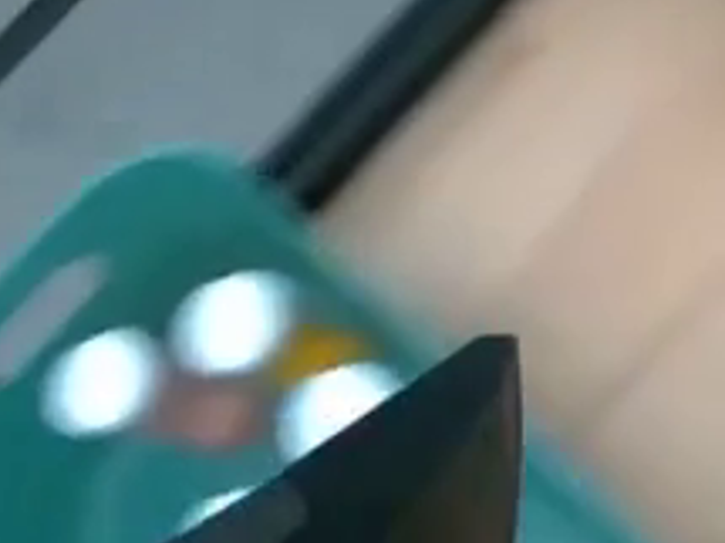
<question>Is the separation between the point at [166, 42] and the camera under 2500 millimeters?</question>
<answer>Yes</answer>
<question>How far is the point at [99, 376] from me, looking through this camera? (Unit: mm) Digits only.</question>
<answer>313</answer>
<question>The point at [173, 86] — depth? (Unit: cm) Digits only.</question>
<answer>156.9</answer>
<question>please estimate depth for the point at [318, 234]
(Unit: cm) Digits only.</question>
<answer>37.3</answer>
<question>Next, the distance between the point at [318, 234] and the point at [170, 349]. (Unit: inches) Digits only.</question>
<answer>2.3</answer>
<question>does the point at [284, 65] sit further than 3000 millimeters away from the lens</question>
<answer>No</answer>
